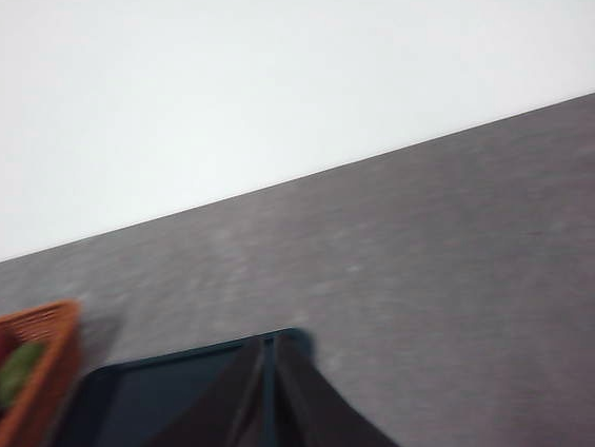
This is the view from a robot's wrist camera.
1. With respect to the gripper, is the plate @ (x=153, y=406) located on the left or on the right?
From what I can see, left.
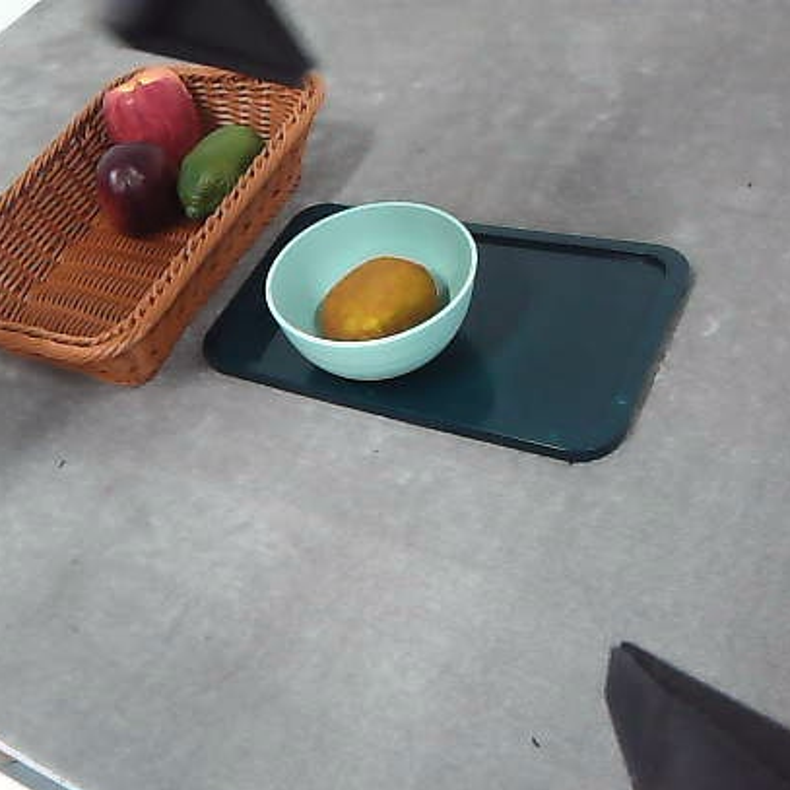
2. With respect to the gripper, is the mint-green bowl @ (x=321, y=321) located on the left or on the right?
From what I can see, right.
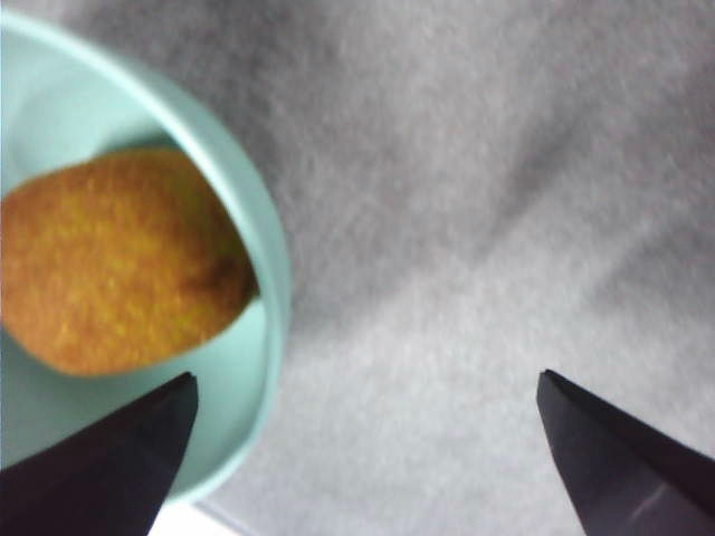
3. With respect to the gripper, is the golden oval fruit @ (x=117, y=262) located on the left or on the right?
From what I can see, left.
